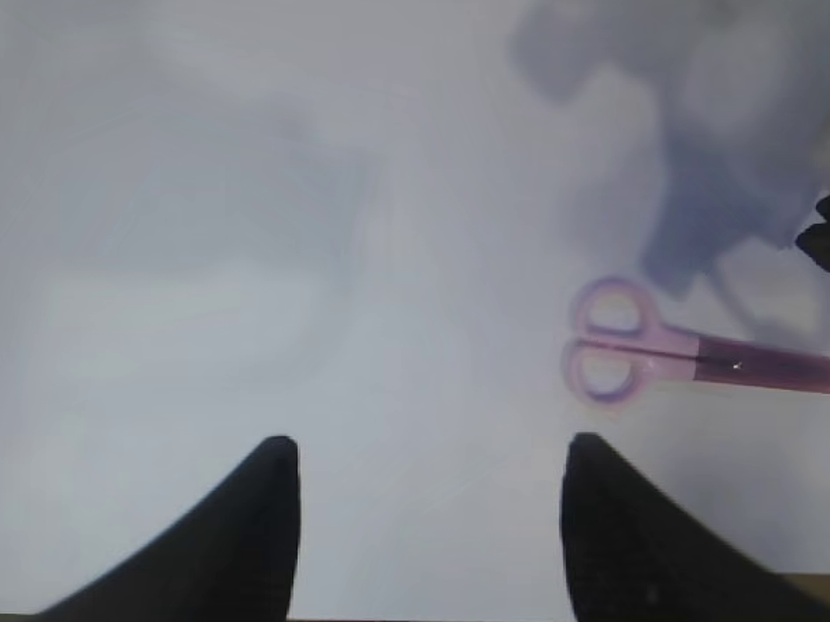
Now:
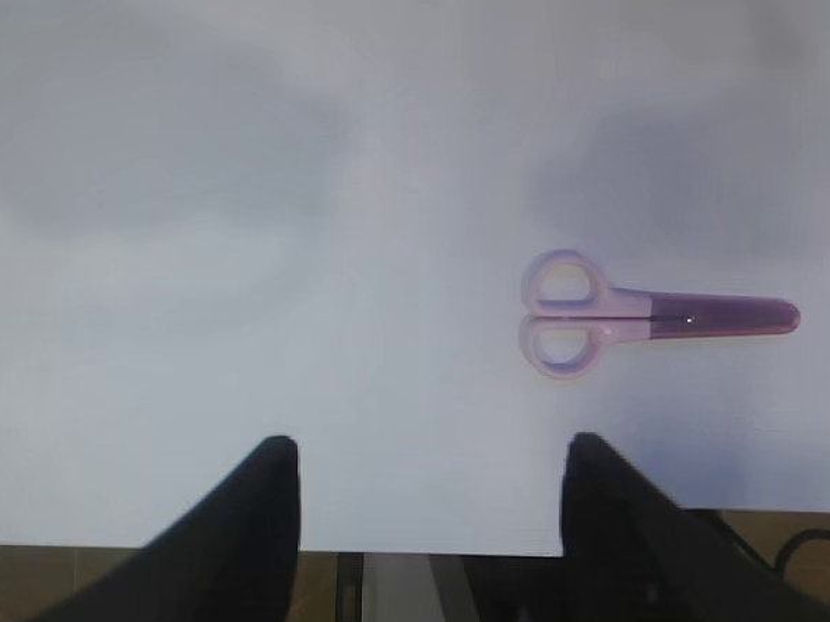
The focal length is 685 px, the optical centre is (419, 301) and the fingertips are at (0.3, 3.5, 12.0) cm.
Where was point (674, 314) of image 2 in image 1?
[721, 358]
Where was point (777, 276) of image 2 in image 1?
[828, 336]
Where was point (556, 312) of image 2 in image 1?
[603, 339]
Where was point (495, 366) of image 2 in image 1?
[537, 397]
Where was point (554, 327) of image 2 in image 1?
[597, 355]
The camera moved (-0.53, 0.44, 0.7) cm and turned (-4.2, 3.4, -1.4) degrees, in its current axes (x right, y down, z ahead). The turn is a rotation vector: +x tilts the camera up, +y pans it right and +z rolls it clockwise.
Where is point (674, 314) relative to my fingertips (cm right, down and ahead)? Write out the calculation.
In image 1: (721, 358)
Lens distortion: small
With the camera's turn undone = (721, 358) rotated by (4.2, -3.4, 1.4) degrees = (672, 314)
Shift in x = 672 - 674 = -2 px, too small to triangulate
Estimated depth: about 30.1 cm
Right of the camera = (x - centre x) * depth / focal length = (674 - 419) * 30.1 / 685 = 11.2 cm
Down from the camera = (y - centre y) * depth / focal length = (314 - 301) * 30.1 / 685 = 0.6 cm
Offset = (right, down, depth) - fingertips = (11.2, 0.6, 30.1) - (0.3, 3.5, 12.0) = (10.9, -2.9, 18.1) cm
Is that point where the fingertips would close? no
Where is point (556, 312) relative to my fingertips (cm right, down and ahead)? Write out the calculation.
In image 1: (603, 339)
Lens distortion: too large to triangulate
Estimated depth: about 29.7 cm
Right of the camera = (x - centre x) * depth / focal length = (556 - 419) * 29.7 / 685 = 5.9 cm
Down from the camera = (y - centre y) * depth / focal length = (312 - 301) * 29.7 / 685 = 0.5 cm
Offset = (right, down, depth) - fingertips = (5.9, 0.5, 29.7) - (0.3, 3.5, 12.0) = (5.6, -3.0, 17.7) cm
Is that point where the fingertips would close? no
